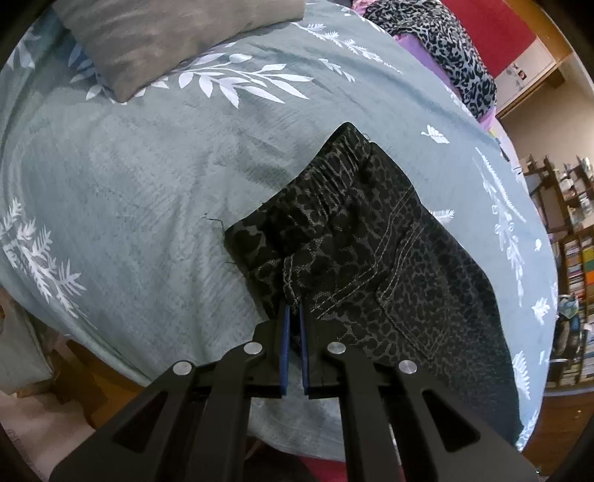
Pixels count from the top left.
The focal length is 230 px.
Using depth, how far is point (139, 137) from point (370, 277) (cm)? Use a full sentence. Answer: The Euclidean distance from point (139, 137) to point (370, 277) measures 19.9 cm.
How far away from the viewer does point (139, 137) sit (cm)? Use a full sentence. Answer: From the lens, point (139, 137) is about 12.9 cm away.
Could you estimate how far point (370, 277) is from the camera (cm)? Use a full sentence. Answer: Point (370, 277) appears at a camera distance of 14.7 cm.
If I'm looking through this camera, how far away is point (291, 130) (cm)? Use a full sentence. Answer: The distance from the camera to point (291, 130) is 19.3 cm.
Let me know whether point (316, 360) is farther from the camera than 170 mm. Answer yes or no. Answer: no
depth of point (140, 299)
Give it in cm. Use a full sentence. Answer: Seen from the camera, point (140, 299) lies at a depth of 10.9 cm.
